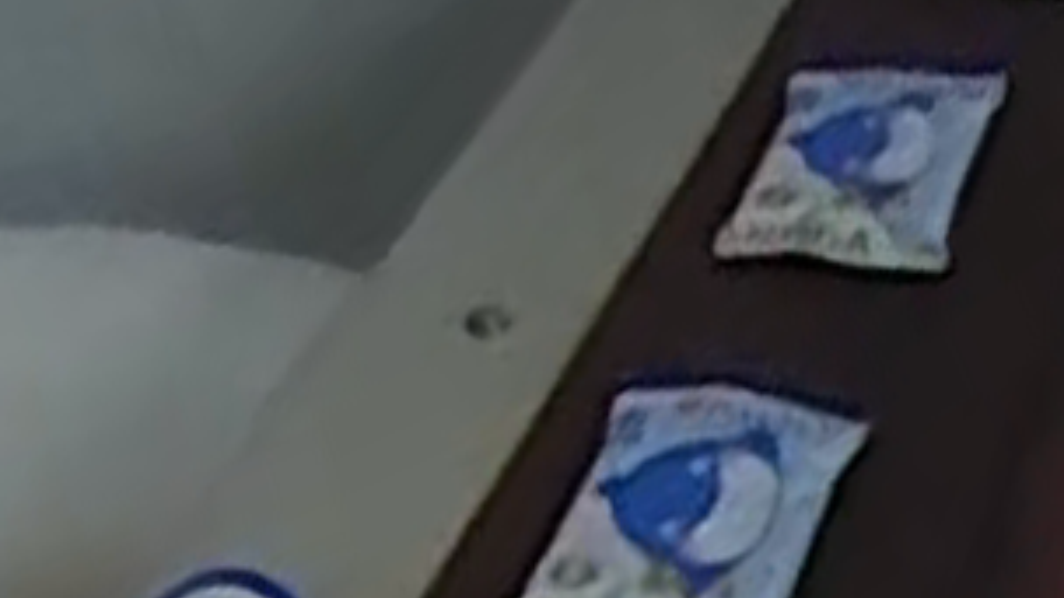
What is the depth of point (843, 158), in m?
1.098
